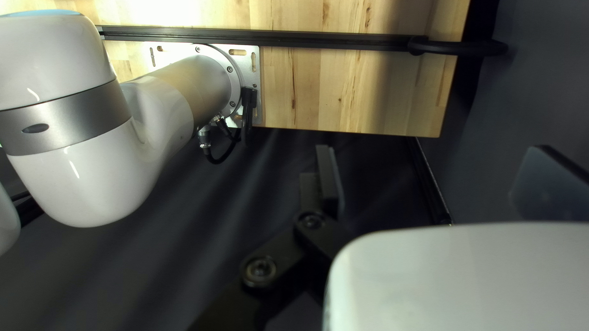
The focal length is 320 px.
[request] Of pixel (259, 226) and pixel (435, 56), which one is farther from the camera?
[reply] Pixel (259, 226).
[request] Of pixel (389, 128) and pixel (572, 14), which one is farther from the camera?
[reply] Pixel (389, 128).
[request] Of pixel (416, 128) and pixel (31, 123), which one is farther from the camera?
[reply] Pixel (416, 128).
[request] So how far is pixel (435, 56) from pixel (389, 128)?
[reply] 0.122 meters.
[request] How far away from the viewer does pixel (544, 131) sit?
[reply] 0.405 meters.
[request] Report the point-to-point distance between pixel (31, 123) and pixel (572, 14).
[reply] 0.537 meters.
